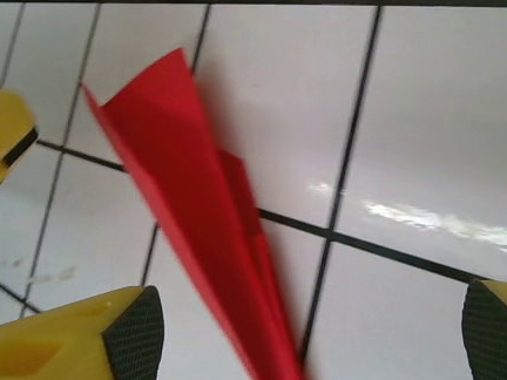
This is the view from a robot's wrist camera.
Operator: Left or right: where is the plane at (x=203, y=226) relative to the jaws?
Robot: left
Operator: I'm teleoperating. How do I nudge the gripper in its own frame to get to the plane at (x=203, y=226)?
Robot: left 4.6 cm, down 5.6 cm, forward 9.9 cm
